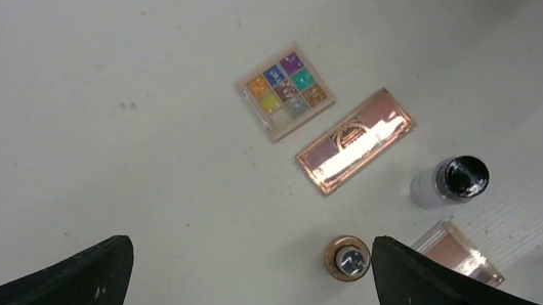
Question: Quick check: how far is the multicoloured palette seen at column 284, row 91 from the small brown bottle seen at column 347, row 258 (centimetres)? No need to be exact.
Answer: About 18 centimetres

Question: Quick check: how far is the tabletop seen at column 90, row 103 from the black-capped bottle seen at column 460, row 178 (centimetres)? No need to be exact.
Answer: About 35 centimetres

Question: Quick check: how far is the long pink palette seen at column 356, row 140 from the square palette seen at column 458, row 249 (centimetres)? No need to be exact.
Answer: About 13 centimetres

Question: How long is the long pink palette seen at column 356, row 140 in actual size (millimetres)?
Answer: About 106 millimetres

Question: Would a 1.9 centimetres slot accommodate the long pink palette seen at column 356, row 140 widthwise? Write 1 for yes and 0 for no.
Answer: 0

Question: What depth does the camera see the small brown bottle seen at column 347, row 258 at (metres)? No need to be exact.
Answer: About 0.28 metres

